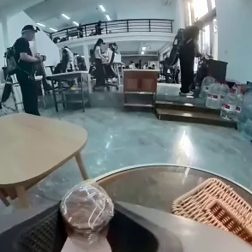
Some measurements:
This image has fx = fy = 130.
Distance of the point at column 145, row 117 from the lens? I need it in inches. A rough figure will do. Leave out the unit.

90

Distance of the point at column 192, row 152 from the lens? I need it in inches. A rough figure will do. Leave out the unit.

54

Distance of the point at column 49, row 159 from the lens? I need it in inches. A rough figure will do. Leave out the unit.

15

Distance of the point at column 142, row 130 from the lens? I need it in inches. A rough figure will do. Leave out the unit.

71

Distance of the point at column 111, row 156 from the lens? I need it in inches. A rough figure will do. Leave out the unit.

48

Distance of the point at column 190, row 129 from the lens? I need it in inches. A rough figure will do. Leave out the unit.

76

